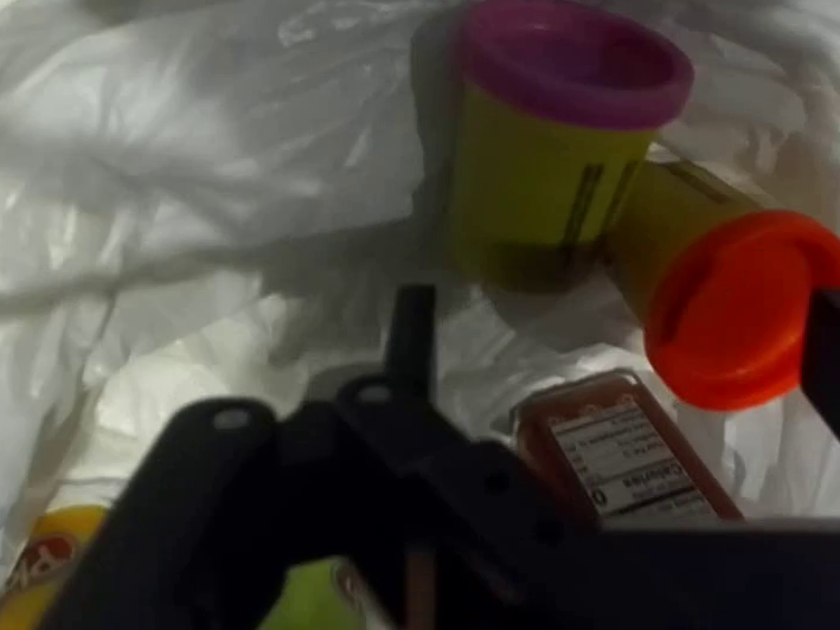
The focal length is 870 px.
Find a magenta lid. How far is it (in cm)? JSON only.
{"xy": [552, 53], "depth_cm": 18.8}
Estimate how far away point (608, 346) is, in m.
0.25
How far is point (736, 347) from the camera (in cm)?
20.4
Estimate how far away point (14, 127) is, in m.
0.15
